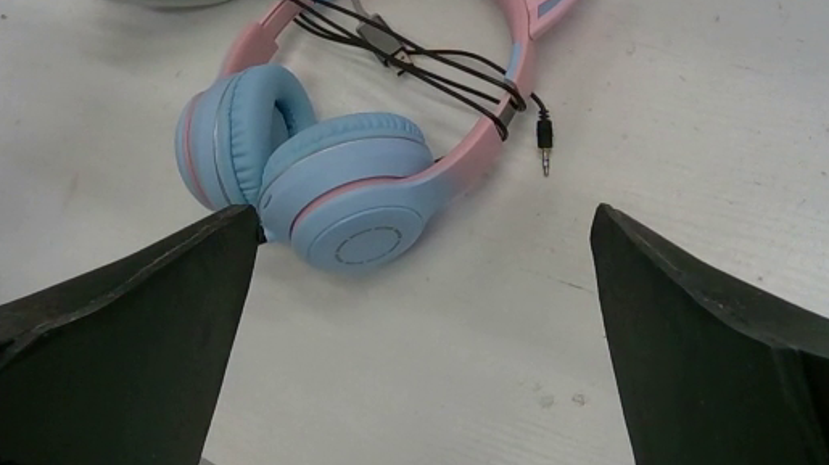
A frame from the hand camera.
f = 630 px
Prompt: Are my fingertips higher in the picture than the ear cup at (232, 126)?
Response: No.

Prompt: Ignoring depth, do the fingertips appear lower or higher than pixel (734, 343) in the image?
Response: The fingertips are higher in the image.

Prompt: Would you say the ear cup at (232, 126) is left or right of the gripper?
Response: Hmm, left.

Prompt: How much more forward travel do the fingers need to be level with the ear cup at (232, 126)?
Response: That'd be 4.8 inches.

